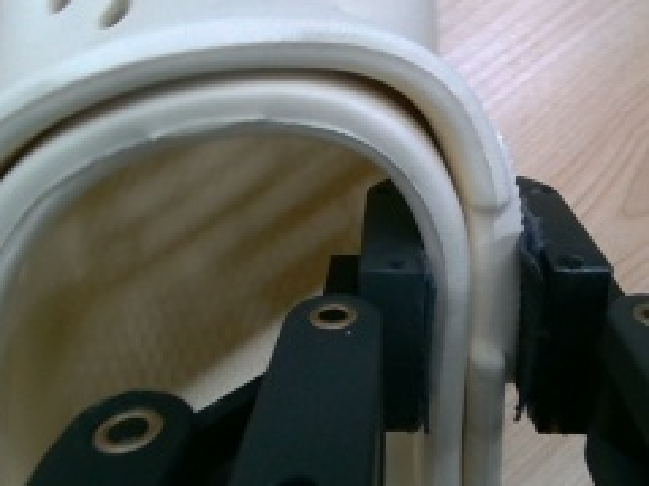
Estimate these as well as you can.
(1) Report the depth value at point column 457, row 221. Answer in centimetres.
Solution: 8.5 centimetres
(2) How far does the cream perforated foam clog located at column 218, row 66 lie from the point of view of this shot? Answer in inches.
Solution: 3.1 inches
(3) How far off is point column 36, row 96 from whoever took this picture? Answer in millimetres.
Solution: 79 millimetres
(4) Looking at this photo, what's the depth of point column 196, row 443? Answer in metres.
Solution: 0.065 metres
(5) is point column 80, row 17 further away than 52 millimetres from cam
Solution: yes
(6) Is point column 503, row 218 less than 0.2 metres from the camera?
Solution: yes
